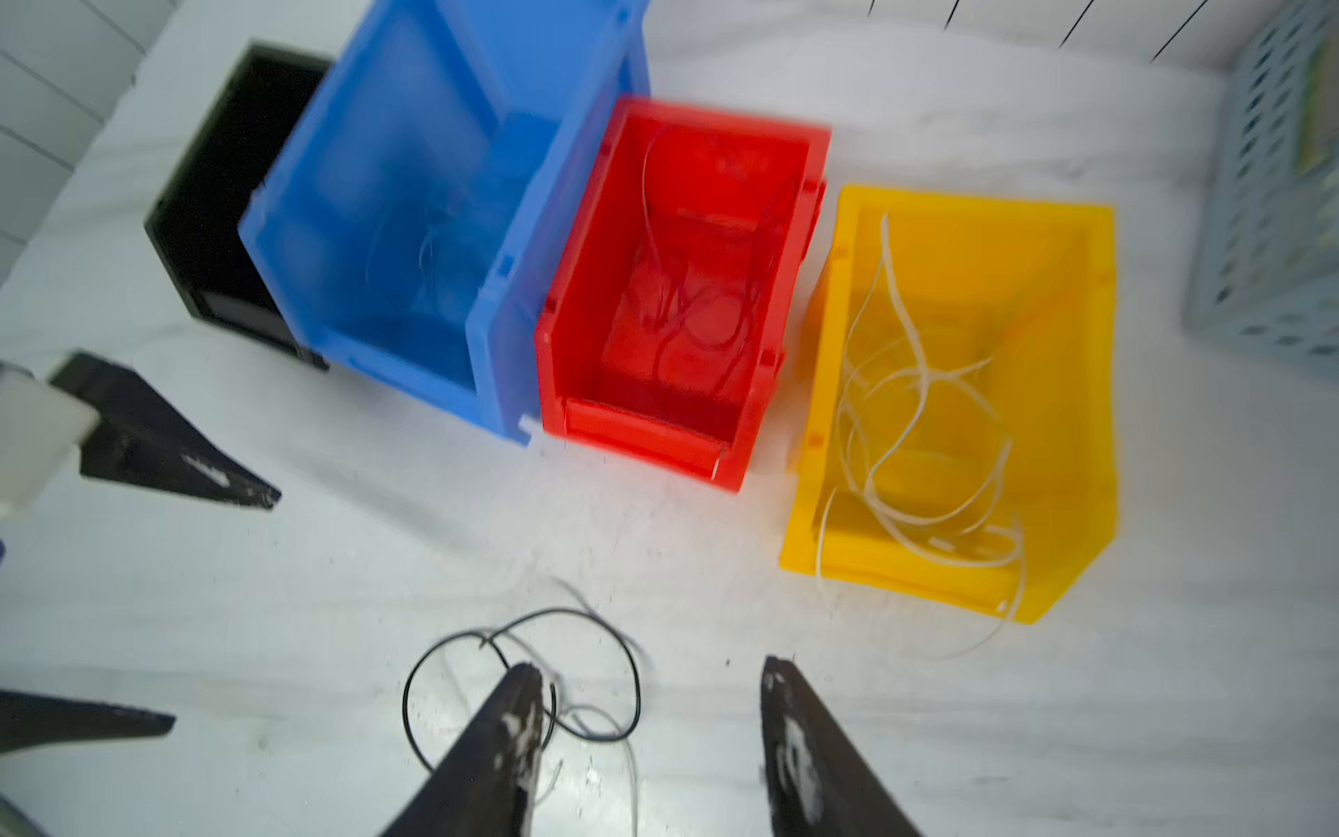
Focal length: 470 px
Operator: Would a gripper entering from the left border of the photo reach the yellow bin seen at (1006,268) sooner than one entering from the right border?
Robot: no
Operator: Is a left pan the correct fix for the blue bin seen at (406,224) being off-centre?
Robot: yes
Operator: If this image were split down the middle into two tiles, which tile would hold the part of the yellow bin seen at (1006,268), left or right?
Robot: right
